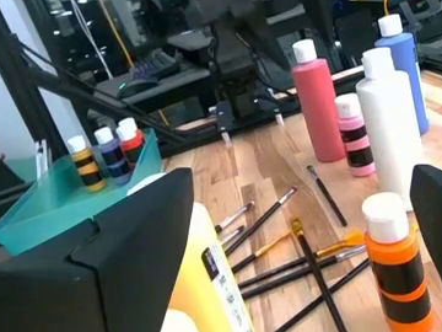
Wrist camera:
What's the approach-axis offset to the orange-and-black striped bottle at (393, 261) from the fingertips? 10.5 centimeters.
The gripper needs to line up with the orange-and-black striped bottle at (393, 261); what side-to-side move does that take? Probably 6.5 centimeters to the right.
